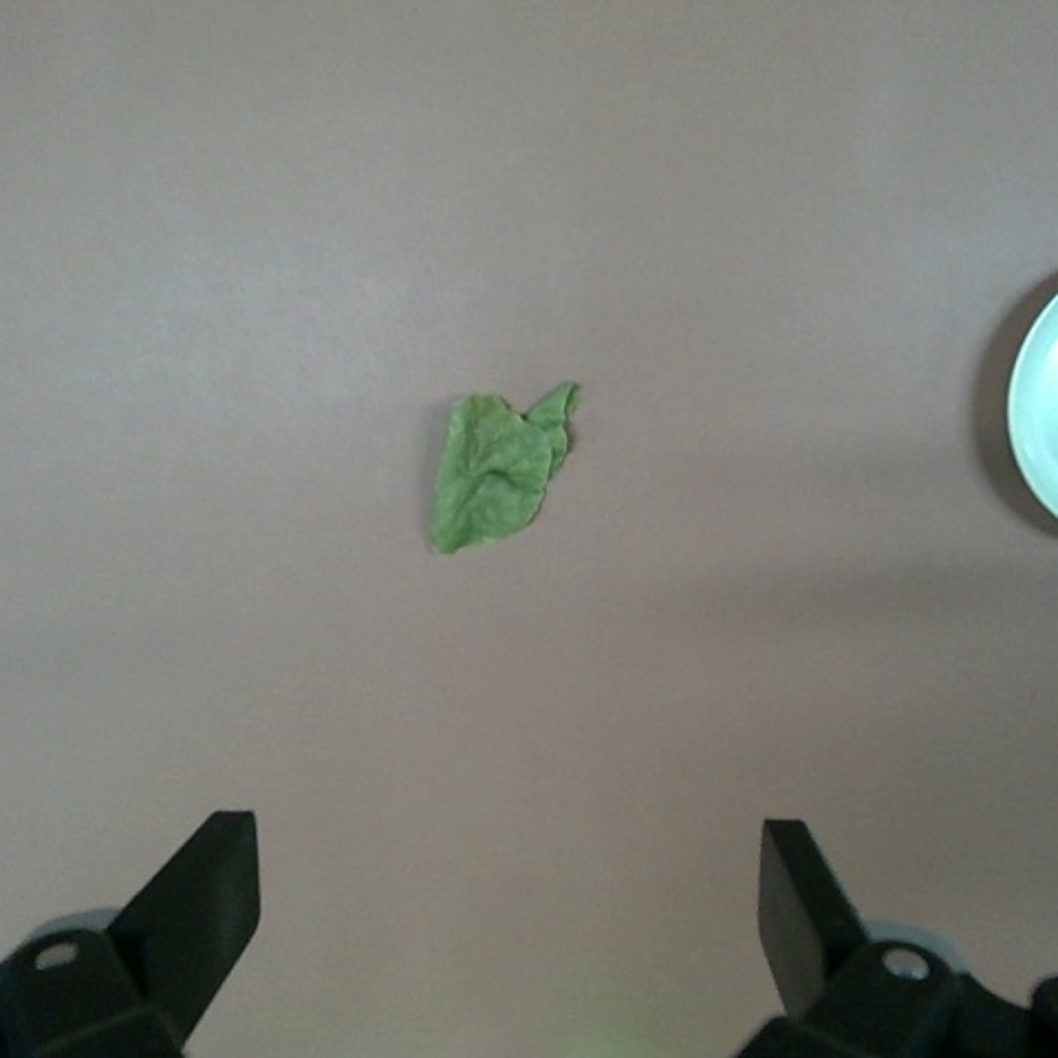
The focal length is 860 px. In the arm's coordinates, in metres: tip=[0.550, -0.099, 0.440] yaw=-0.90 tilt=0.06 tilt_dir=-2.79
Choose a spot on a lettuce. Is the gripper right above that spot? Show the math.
Lettuce: pixel (494, 468)
Where the gripper would land: (563, 532)
Error right in the picture ≈ -0.045 m
Error up in the picture ≈ 0.047 m
Picture right, in the arm's axes = (cos(yaw), sin(yaw)) = (cos(-0.90), sin(-0.90)) = (0.622, -0.783)
Picture up, in the arm's axes = (-sin(yaw), cos(yaw)) = (0.783, 0.622)
Move = error right · picture right + error up · picture up = -0.045 · (0.622, -0.783) + 0.047 · (0.783, 0.622) = (0.009, 0.064) m
Target = tip + move = (0.550, -0.099) + (0.009, 0.064) = (0.559, -0.035) m
Length of the move = √(0.009² + 0.064²) = 0.065 m
Lined up (within 0.02 m)? 0.065 ≥ 0.02, so no
